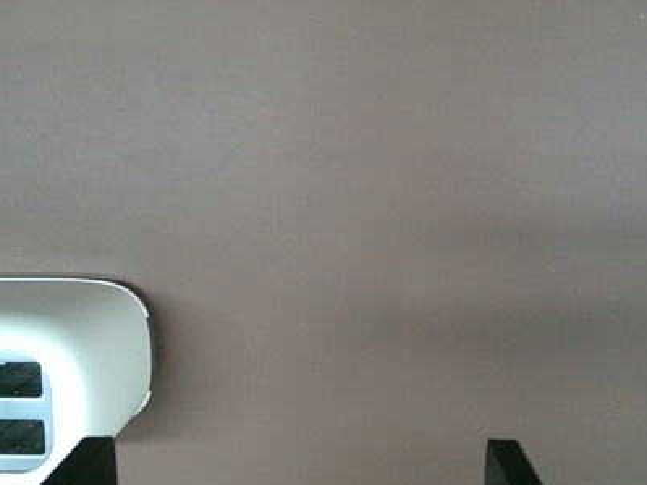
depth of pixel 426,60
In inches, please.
Roughly 22.2 inches from the viewpoint.

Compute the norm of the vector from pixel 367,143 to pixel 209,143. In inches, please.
approx 5.7 inches

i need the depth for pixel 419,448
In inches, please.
Depth: 23.6 inches.

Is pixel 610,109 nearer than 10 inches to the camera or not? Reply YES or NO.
NO

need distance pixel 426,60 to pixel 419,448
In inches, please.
14.4 inches or so.

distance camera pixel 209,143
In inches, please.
About 22.6 inches.

